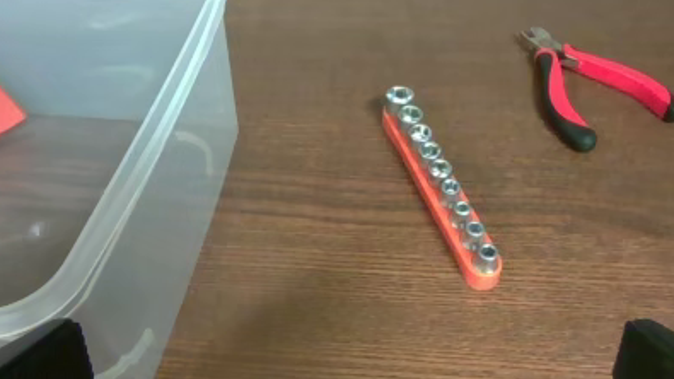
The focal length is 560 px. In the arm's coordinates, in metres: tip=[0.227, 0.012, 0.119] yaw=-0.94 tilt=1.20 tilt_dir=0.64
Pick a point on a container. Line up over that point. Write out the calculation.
Container: pixel (2, 238)
Going straight down, the gripper lands: below the image
Gap right in the image ≈ -0.176 m
Gap up in the image ≈ 0.117 m
Image right, in the arm's axes = (cos(yaw), sin(yaw)) = (cos(-0.94), sin(-0.94)) = (0.590, -0.808)
Image up, in the arm's axes = (-sin(yaw), cos(yaw)) = (0.808, 0.590)
Move = gap right · image right + gap up · image up = -0.176 · (0.590, -0.808) + 0.117 · (0.808, 0.590) = (-0.009, 0.211) m
Goal = tip + move = (0.227, 0.012) + (-0.009, 0.211) = (0.218, 0.223) m
Distance to move = √((-0.009)² + 0.211²) = 0.211 m
Lined up to begin with (within 0.02 m)? 0.211 ≥ 0.02, so no
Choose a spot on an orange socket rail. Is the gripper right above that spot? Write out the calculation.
Orange socket rail: pixel (480, 280)
Going straight down, the gripper lands: below the image
Gap right in the image ≈ 0.056 m
Gap up in the image ≈ 0.087 m
Image right, in the arm's axes = (cos(yaw), sin(yaw)) = (cos(-0.94), sin(-0.94)) = (0.590, -0.808)
Image up, in the arm's axes = (-sin(yaw), cos(yaw)) = (0.808, 0.590)
Move = gap right · image right + gap up · image up = 0.056 · (0.590, -0.808) + 0.087 · (0.808, 0.590) = (0.103, 0.006) m
Goal = tip + move = (0.227, 0.012) + (0.103, 0.006) = (0.330, 0.018) m
Distance to move = √(0.103² + 0.006²) = 0.103 m
Lined up (within 0.02 m)? 0.103 ≥ 0.02, so no
